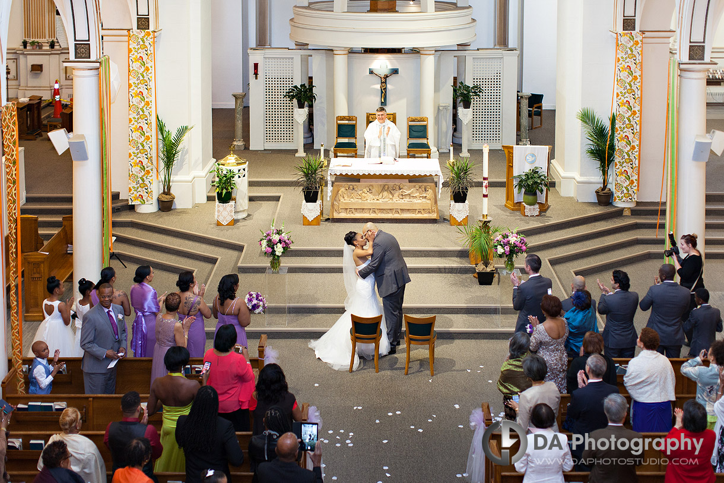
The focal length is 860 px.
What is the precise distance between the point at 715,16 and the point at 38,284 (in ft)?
29.9

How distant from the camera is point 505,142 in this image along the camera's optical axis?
715 inches

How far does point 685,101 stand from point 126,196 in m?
8.90

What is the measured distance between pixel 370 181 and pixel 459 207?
150 cm

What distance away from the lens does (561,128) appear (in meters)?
15.2

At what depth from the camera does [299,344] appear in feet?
34.0

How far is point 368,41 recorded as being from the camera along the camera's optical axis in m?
16.1

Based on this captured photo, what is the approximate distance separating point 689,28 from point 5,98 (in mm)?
7876

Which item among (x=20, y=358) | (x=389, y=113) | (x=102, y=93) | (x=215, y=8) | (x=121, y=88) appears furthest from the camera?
(x=215, y=8)

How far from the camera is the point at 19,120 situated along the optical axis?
19016 millimetres

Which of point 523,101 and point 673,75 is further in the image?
point 523,101

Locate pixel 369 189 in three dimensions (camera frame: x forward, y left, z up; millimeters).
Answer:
(13695, -119, 826)

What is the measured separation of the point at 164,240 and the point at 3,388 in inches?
240

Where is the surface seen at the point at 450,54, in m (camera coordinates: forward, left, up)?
(17.58, -1.81, 3.83)

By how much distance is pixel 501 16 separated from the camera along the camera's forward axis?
19516 millimetres

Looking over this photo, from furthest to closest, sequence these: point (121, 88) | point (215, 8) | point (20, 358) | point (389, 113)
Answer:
point (215, 8), point (389, 113), point (121, 88), point (20, 358)

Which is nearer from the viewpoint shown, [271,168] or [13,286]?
[13,286]

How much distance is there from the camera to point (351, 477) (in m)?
7.25

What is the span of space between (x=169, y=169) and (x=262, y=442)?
9326 millimetres

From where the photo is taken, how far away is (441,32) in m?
16.2

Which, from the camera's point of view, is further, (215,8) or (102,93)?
(215,8)

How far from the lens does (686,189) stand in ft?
35.2

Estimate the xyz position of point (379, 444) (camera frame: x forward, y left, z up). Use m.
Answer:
(7.84, -0.16, -1.86)
